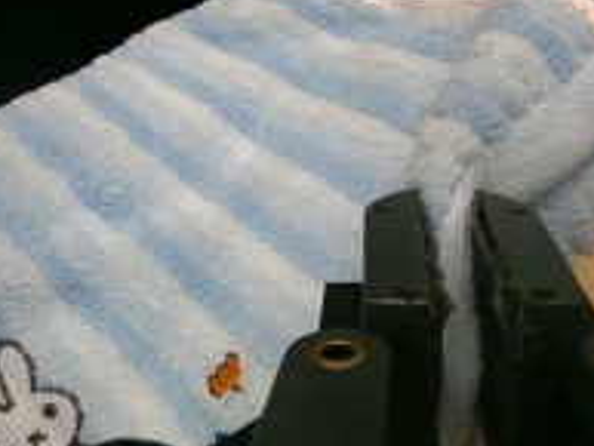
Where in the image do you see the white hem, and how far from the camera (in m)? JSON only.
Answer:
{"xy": [577, 121], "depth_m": 0.111}

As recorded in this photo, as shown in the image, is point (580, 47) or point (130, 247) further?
point (130, 247)

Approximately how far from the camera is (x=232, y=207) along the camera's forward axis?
145mm

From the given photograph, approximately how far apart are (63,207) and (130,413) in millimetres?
56

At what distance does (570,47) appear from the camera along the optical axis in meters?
0.119

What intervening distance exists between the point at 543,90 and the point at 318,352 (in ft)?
0.239

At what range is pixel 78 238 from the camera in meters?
0.145

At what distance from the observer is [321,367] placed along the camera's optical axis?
67 mm

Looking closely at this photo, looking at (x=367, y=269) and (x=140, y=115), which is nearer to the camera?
(x=367, y=269)

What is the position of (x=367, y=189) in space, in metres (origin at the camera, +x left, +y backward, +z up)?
(-0.015, -0.135, 0.007)

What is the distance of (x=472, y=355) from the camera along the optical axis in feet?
0.292

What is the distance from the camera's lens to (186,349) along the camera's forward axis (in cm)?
11.9

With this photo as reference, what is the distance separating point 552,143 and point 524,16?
32 millimetres

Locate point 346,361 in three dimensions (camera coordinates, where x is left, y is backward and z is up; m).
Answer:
(-0.005, -0.069, -0.014)

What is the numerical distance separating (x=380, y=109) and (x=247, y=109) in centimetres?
3.5

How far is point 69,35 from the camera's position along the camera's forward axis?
108.1cm

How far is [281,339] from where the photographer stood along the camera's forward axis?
0.113 meters

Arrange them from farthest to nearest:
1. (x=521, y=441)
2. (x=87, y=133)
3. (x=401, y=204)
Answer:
1. (x=87, y=133)
2. (x=401, y=204)
3. (x=521, y=441)
